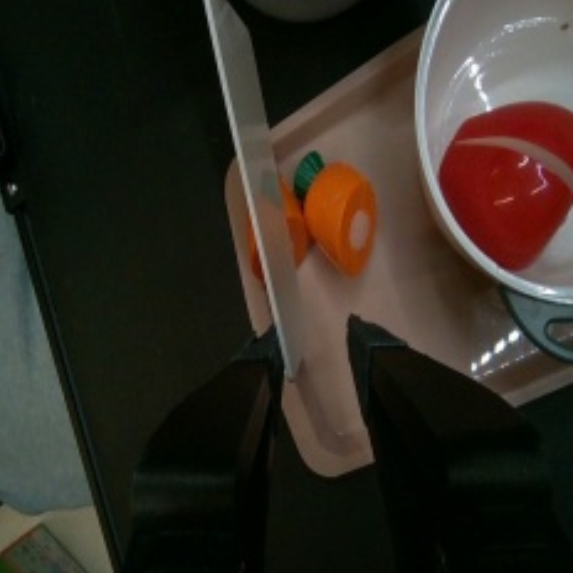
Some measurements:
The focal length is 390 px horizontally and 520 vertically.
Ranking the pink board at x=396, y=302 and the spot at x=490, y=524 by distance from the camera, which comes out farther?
The pink board at x=396, y=302.

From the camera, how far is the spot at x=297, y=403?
~24.0 centimeters.

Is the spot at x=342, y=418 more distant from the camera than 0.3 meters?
No.

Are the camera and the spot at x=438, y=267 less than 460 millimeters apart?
Yes.

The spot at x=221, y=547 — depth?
~7.1 centimeters.

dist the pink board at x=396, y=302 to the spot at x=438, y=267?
~2.8 centimeters.

